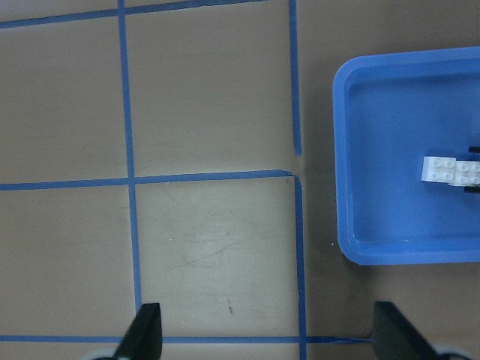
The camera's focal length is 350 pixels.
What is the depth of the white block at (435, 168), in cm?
42.9
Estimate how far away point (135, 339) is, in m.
0.115
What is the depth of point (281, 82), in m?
0.475
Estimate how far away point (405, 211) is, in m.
0.471
